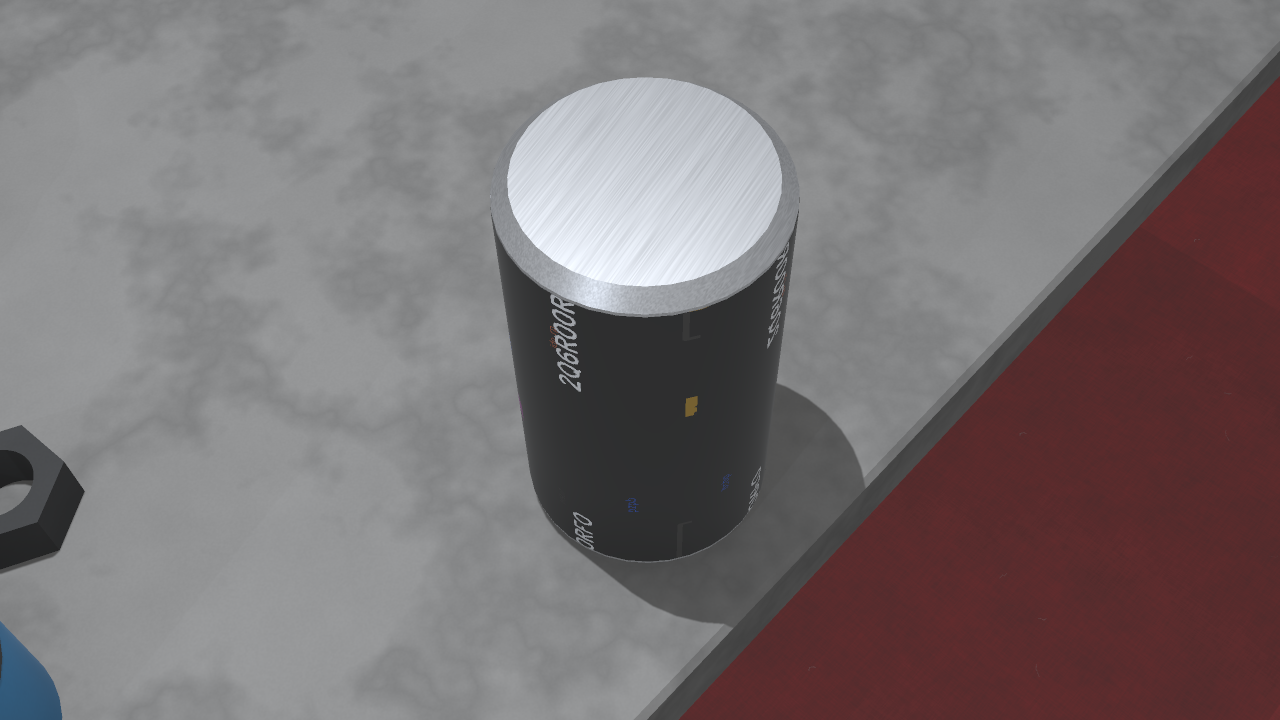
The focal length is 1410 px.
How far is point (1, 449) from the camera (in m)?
0.384
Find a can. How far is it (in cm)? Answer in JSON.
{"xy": [645, 308], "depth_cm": 28.3}
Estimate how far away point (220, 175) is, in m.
0.461
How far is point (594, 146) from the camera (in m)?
0.303
